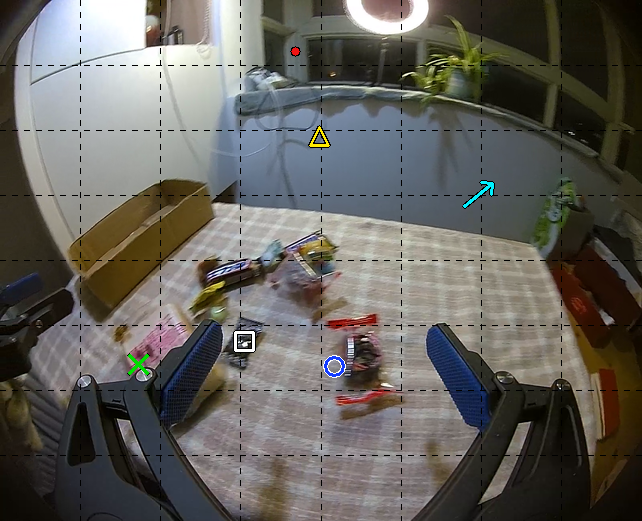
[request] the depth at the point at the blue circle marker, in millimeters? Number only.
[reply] 206
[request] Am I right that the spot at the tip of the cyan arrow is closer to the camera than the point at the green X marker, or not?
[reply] No.
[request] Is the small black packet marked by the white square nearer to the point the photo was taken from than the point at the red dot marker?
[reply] Yes.
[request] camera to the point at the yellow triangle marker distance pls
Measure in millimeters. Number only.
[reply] 700
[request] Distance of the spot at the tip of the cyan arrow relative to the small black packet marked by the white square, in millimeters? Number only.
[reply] 795
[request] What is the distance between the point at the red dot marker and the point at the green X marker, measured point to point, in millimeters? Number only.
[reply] 1555
